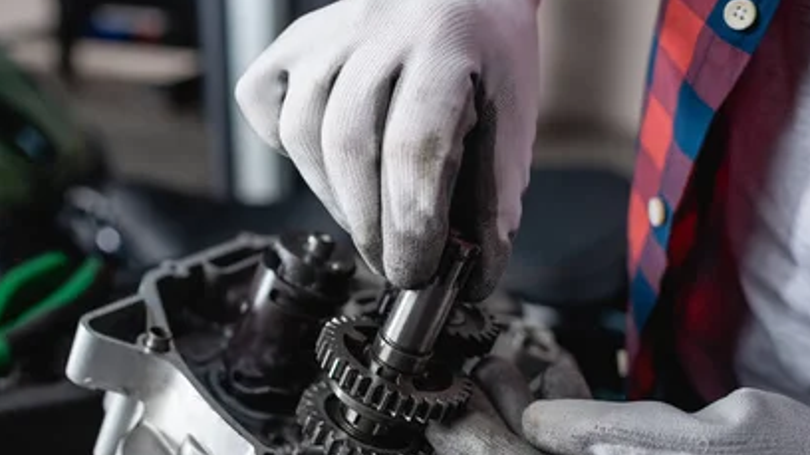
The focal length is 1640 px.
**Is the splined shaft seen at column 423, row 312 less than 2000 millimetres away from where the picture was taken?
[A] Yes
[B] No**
[A] Yes

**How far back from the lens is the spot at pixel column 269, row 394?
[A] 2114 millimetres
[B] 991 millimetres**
[B] 991 millimetres

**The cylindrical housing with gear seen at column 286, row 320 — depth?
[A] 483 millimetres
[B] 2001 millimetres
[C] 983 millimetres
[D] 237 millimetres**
[C] 983 millimetres

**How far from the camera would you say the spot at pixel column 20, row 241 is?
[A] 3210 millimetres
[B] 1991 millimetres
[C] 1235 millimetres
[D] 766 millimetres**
[B] 1991 millimetres

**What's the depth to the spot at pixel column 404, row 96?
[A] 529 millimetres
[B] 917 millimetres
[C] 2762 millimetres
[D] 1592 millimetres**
[B] 917 millimetres

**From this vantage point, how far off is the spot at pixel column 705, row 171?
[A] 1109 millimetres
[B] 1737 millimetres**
[A] 1109 millimetres

